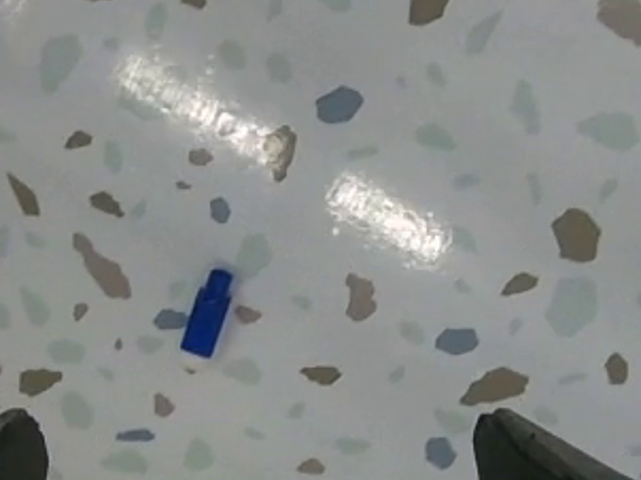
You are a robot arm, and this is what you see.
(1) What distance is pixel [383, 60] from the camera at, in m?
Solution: Approximately 0.285 m.
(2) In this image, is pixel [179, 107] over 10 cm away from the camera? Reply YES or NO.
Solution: YES
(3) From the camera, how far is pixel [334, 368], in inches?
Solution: Roughly 12.9 in.
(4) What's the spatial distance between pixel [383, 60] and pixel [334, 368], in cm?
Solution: roughly 11.8 cm
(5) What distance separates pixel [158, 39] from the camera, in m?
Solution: Its depth is about 0.284 m.
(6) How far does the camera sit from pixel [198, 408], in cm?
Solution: Around 33.5 cm.
